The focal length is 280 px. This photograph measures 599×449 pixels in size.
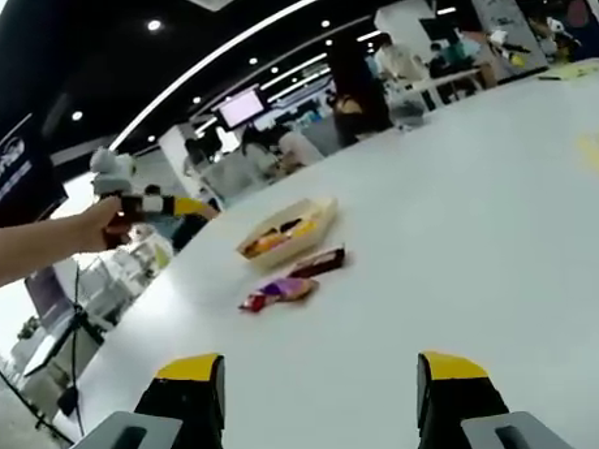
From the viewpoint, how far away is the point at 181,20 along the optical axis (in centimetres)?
246.2

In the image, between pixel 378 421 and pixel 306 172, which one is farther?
pixel 306 172

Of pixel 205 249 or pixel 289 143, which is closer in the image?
pixel 205 249

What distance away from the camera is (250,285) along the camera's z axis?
1.426 feet

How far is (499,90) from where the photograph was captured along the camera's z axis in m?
0.789

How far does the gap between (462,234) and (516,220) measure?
0.064m

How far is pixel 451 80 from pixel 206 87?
14.633ft

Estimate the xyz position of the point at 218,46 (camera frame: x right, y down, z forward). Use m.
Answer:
(-1.308, -2.741, 3.480)

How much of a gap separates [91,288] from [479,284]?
347.0 cm

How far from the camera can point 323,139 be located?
1.509 metres

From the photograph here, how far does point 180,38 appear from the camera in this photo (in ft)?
9.314

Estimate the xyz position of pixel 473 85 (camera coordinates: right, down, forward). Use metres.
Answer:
(2.241, -1.865, 2.756)

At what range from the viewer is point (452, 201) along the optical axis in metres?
0.331

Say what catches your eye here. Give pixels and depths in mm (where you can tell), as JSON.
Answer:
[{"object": "tray", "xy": [287, 231]}, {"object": "red bar", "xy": [319, 260], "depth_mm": 357}]

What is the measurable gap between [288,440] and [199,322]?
293 mm

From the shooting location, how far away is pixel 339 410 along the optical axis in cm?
16.6

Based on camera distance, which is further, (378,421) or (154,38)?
(154,38)

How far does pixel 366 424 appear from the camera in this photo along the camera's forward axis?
0.475 feet
